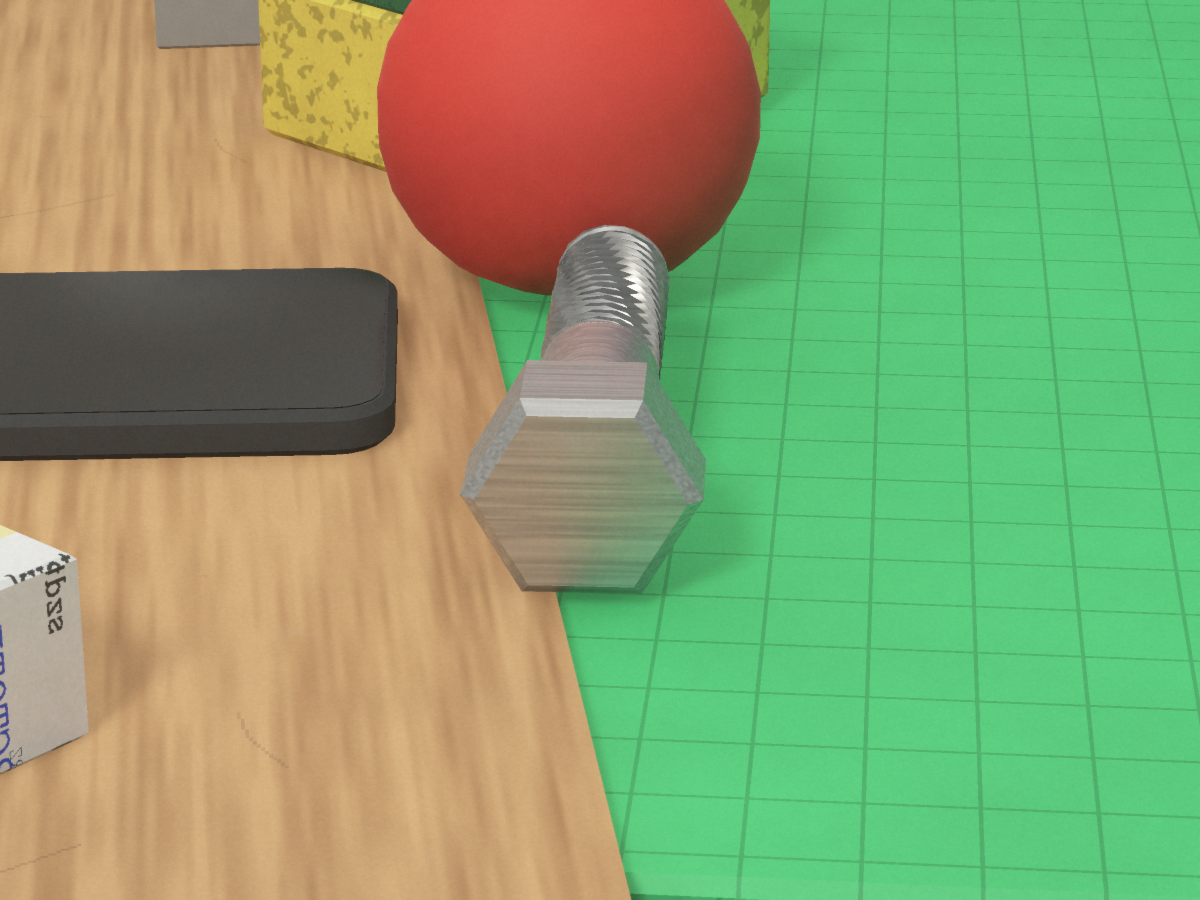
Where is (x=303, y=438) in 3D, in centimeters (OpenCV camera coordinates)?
(-4.8, -0.2, 54.6)

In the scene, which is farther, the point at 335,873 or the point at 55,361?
the point at 55,361

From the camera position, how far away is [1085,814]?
44.4cm

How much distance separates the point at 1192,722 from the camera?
1.537 feet

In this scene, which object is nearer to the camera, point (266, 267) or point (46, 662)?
point (46, 662)

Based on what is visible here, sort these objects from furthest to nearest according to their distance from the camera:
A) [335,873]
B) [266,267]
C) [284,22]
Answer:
[284,22] → [266,267] → [335,873]

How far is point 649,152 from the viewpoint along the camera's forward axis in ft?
1.914

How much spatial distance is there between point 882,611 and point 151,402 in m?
0.129

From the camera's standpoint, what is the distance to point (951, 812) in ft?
1.459

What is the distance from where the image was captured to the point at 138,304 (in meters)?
0.590

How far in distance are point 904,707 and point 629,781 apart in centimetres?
4.5

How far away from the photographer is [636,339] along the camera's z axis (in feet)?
1.749

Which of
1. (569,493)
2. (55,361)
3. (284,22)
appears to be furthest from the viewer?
(284,22)

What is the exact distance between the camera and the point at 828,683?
479mm

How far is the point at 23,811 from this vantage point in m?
0.439

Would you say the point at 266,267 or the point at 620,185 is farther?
the point at 266,267

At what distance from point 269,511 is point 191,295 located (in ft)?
0.258

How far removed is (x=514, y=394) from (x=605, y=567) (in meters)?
0.029

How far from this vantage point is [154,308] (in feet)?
1.931

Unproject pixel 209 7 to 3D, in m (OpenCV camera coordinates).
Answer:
(-0.089, -0.101, 0.764)

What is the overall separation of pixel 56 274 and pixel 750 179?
0.512 ft

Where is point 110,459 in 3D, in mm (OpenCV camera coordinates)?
(-80, 2, 547)

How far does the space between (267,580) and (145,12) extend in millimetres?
321
